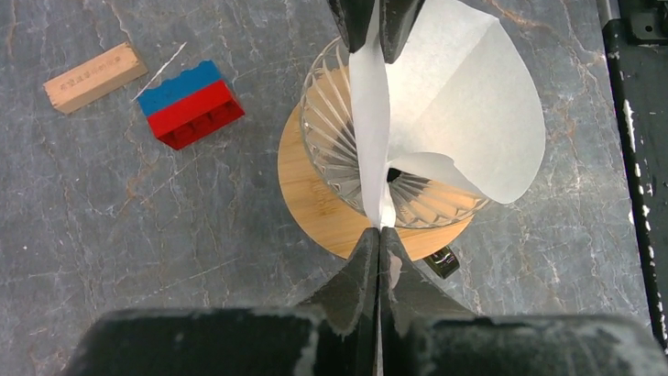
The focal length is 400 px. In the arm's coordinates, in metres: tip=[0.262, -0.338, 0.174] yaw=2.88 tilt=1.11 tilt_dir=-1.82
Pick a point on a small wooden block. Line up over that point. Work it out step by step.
Small wooden block: at (114, 67)
Going straight down, the gripper lands at: (389, 258)
Offset right in the image ≈ -0.223 m
Offset up in the image ≈ 0.155 m
Image right, in the arm's axes = (cos(yaw), sin(yaw)) = (cos(2.88), sin(2.88)) = (-0.966, 0.259)
Image up, in the arm's axes = (-sin(yaw), cos(yaw)) = (-0.259, -0.966)
Move = offset right × image right + offset up × image up = -0.223 × (-0.966, 0.259) + 0.155 × (-0.259, -0.966) = (0.175, -0.207) m
Target = tip + move = (0.262, -0.338) + (0.175, -0.207) = (0.437, -0.545) m
Distance to move = √(0.175² + (-0.207)²) = 0.271 m
Lined up before moving (within 0.02 m)? 0.271 ≥ 0.02, so no
